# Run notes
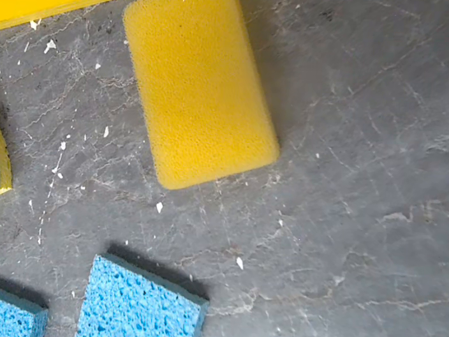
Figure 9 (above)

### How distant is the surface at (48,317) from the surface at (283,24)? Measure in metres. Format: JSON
{"result_m": 0.24}

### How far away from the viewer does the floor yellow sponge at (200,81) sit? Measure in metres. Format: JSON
{"result_m": 0.25}

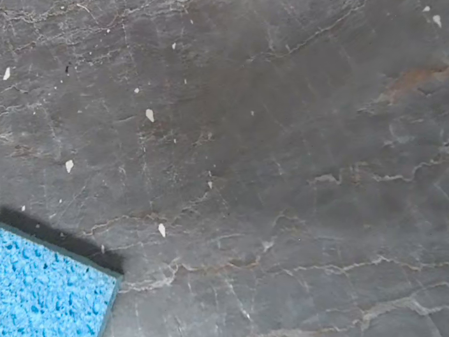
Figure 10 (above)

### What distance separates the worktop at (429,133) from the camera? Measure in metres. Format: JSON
{"result_m": 0.24}

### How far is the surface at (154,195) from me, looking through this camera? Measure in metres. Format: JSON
{"result_m": 0.22}

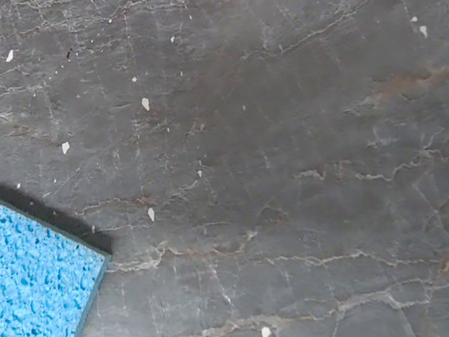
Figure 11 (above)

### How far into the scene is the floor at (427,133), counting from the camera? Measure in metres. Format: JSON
{"result_m": 0.25}

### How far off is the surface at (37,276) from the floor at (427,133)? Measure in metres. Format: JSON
{"result_m": 0.21}

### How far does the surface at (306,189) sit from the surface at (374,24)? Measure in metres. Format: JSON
{"result_m": 0.09}

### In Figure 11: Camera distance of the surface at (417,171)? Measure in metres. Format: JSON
{"result_m": 0.24}

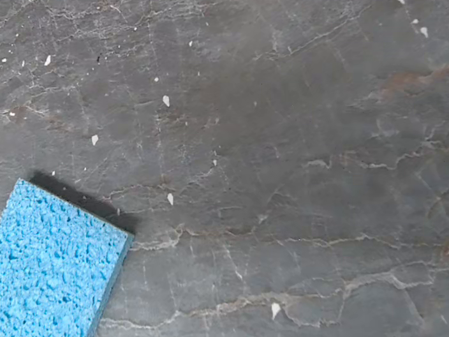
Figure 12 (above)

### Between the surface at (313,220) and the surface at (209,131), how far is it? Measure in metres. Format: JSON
{"result_m": 0.08}

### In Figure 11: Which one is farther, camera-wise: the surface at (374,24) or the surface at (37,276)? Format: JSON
{"result": "surface at (374,24)"}

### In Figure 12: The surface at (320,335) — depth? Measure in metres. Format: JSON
{"result_m": 0.25}

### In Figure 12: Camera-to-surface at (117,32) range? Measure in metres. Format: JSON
{"result_m": 0.27}

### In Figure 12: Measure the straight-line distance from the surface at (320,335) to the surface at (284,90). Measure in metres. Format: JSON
{"result_m": 0.13}

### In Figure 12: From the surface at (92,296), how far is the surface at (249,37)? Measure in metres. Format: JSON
{"result_m": 0.17}

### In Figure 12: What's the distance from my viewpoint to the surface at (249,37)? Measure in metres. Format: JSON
{"result_m": 0.27}

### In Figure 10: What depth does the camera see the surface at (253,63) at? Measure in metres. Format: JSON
{"result_m": 0.23}

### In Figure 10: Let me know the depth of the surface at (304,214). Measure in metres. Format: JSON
{"result_m": 0.23}

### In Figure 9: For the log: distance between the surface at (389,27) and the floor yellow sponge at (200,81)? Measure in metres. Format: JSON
{"result_m": 0.11}

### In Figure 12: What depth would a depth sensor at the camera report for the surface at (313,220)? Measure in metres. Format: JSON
{"result_m": 0.26}

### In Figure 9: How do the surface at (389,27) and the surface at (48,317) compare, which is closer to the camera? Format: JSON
{"result": "surface at (389,27)"}

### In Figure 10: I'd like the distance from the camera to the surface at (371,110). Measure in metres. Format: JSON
{"result_m": 0.23}

